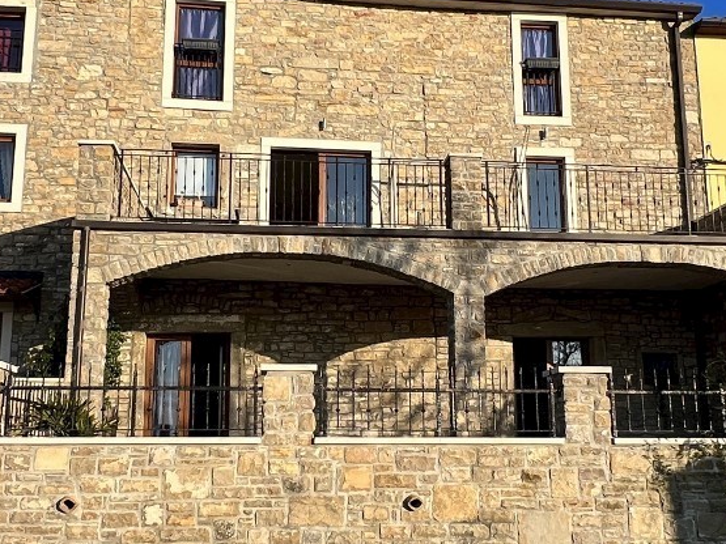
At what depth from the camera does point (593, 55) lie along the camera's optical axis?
48.7 feet

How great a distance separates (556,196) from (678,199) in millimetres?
2079

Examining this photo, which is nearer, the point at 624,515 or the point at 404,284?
the point at 624,515

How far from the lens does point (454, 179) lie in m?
12.2

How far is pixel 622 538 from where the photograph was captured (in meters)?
8.26

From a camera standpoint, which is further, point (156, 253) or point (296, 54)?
point (296, 54)

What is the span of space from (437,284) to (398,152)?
3482mm

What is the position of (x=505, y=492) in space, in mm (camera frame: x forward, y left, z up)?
(8190, -1390, -2151)

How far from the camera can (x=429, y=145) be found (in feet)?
46.0

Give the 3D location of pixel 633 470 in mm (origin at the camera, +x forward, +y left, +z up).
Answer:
(8381, -2698, -1977)

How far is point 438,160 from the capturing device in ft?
44.7

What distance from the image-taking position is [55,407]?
29.2ft

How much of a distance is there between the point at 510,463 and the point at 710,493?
81.5 inches

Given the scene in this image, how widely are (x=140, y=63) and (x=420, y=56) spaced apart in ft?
15.4

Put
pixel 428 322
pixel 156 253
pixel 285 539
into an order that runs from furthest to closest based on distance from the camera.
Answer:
pixel 428 322, pixel 156 253, pixel 285 539

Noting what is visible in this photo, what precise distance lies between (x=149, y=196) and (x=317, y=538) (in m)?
6.89

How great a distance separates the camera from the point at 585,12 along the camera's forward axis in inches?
590

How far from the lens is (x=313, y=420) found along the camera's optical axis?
26.5 feet

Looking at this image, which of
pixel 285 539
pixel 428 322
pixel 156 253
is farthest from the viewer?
pixel 428 322

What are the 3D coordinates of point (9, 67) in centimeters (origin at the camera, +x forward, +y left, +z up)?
(1365, 574, 332)

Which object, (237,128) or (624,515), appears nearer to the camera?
(624,515)

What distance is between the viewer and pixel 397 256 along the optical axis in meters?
11.3

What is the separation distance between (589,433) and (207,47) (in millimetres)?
9208
